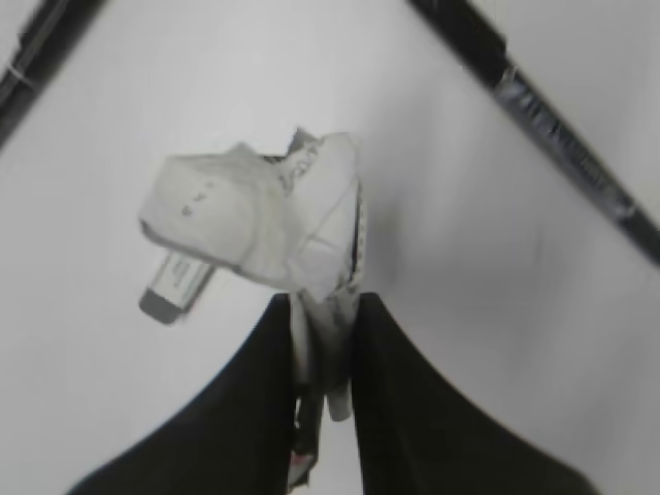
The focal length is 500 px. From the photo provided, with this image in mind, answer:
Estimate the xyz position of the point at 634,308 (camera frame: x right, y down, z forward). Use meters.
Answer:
(0.114, 0.030, 0.193)

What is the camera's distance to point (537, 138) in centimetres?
17.8

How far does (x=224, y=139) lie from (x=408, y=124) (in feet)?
0.220

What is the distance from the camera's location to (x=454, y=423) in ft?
0.230

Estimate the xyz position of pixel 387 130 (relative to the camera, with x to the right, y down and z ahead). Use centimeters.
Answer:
(2.0, -3.5, 18.2)

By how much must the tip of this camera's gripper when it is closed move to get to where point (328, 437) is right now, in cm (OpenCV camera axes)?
(0.0, 6.0, 8.7)

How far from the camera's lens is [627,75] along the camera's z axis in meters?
0.175

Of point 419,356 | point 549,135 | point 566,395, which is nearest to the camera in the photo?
point 419,356

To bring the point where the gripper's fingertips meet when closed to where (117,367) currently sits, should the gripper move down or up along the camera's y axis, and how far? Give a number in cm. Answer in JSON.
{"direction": "down", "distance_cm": 3.1}

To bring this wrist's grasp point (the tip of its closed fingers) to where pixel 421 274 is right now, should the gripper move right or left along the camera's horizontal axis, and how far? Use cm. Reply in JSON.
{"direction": "right", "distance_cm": 3.5}

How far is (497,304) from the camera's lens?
0.638 ft

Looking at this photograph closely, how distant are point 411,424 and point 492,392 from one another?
147 millimetres

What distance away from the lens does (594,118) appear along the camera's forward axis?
0.586 ft

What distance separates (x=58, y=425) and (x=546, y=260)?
0.206 m

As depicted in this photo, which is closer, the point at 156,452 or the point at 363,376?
the point at 156,452

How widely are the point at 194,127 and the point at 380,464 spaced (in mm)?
140

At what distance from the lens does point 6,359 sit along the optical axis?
0.206m

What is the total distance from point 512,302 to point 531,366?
0.091 ft

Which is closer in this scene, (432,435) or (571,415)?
(432,435)

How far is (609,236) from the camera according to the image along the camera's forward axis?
0.188 metres

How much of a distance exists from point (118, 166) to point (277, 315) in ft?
0.376

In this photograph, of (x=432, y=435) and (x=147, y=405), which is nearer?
(x=432, y=435)

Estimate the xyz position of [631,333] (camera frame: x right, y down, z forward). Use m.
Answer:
(0.114, 0.040, 0.195)

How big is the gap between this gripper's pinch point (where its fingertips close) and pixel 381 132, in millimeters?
88

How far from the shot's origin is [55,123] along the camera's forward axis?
0.186m

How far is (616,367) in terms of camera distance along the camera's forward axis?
0.649ft

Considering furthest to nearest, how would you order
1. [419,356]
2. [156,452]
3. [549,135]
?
[549,135], [419,356], [156,452]
